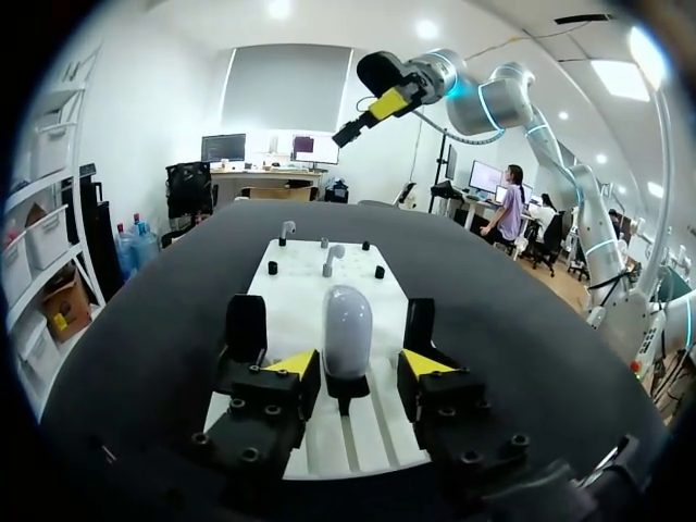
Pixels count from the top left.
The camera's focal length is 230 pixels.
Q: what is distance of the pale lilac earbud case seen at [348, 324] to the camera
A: 10.4 cm
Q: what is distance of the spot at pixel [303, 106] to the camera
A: 221.2 cm
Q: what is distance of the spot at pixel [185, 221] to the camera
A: 193.4 cm
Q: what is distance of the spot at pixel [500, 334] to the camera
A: 19.9 cm
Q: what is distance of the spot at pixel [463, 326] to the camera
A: 20.7 cm
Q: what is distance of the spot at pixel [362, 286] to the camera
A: 24.2 cm
